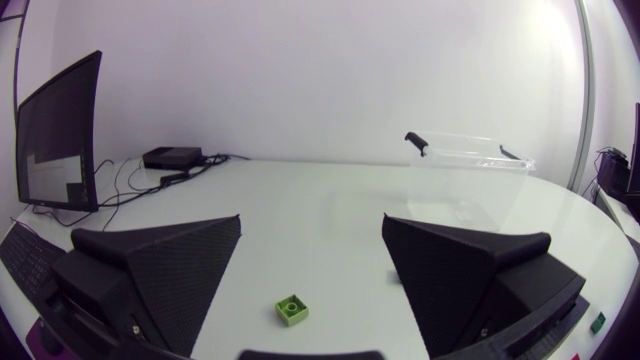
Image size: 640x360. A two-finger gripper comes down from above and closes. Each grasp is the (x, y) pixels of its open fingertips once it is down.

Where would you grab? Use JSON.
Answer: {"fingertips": [[274, 323], [308, 304]]}

